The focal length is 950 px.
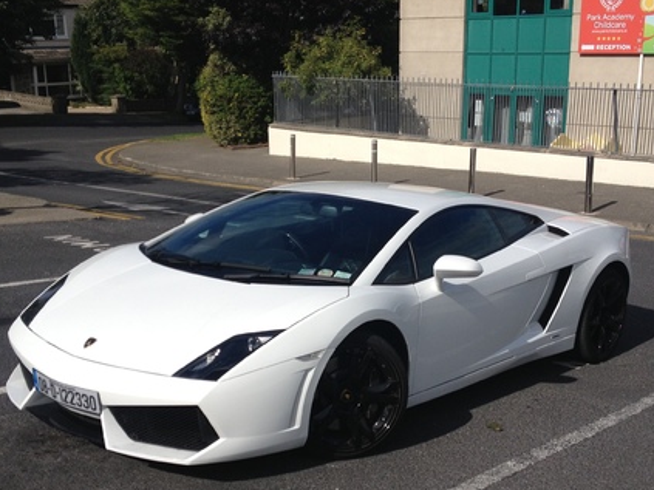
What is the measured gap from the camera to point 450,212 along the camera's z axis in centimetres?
590

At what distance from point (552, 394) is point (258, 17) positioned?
2271 centimetres

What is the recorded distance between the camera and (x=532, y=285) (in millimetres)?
6084

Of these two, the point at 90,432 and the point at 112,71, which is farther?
the point at 112,71

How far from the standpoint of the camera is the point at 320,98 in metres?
23.6

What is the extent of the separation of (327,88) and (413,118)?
276 cm

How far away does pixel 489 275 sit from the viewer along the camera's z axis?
5759 millimetres

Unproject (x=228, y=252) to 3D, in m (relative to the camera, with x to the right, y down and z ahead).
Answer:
(-0.57, 0.05, 5.53)

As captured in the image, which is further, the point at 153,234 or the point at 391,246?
the point at 153,234

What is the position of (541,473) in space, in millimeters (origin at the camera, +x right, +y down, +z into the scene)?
(1105, 1176, 4847)

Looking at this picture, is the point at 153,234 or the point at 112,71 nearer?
the point at 153,234

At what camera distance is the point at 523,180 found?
18854mm

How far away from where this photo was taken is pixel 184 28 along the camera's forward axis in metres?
41.6

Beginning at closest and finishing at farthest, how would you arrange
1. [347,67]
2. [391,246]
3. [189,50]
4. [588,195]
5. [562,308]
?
[391,246] < [562,308] < [588,195] < [347,67] < [189,50]

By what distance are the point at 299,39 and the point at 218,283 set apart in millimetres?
22072

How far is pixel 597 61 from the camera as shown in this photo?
72.8 feet

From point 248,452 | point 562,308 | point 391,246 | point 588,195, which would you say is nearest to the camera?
point 248,452

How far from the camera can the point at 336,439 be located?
484 centimetres

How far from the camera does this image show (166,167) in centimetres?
2173

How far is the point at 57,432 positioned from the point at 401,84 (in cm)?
1737

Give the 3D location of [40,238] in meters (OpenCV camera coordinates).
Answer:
(-3.45, -0.07, 11.54)

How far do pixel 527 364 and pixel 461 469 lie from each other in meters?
1.94

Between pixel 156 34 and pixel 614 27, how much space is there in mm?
24914
